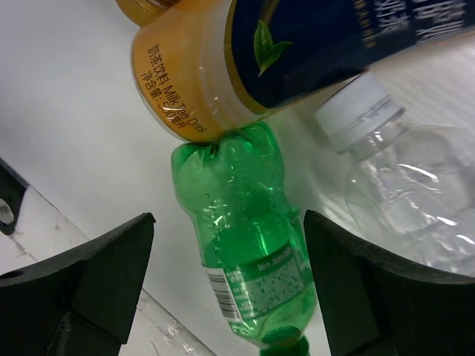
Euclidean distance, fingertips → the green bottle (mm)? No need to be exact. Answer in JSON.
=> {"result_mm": 27}
